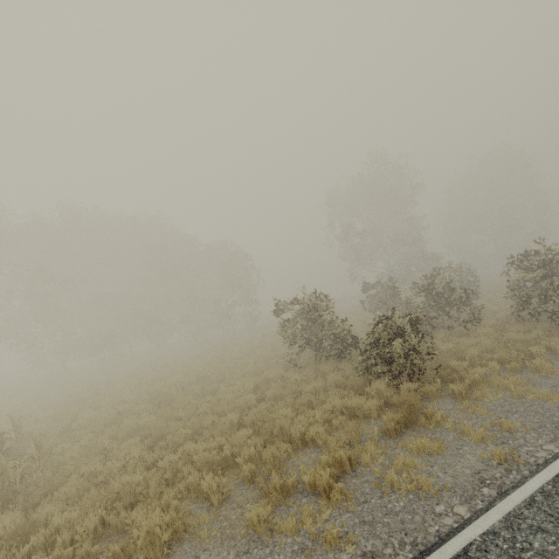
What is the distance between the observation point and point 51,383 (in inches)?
952

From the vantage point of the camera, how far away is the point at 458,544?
11.4 ft

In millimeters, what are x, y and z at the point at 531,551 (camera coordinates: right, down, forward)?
(2868, 3097, 3182)

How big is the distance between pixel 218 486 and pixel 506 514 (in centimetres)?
500

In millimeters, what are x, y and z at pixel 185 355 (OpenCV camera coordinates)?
(-8052, 6479, 23969)

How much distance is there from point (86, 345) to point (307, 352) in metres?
23.0

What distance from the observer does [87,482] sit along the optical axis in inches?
253

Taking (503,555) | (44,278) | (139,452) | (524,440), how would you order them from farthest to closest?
(44,278) > (139,452) > (524,440) > (503,555)

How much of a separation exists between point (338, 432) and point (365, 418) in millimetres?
979

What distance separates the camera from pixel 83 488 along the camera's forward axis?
21.3 feet

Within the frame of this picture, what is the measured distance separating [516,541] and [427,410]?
3.30 metres

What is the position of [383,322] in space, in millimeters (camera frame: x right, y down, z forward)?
(3391, 1416, 9156)

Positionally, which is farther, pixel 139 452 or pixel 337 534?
pixel 139 452

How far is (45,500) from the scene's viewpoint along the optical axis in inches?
255

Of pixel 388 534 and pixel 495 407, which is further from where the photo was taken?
pixel 495 407

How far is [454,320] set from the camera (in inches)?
612

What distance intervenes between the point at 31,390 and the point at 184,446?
21417 millimetres

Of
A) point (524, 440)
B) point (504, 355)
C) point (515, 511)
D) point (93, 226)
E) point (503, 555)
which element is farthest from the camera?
point (93, 226)

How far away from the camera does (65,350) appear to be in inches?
1136

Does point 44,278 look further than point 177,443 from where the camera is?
Yes

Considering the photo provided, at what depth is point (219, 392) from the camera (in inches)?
428
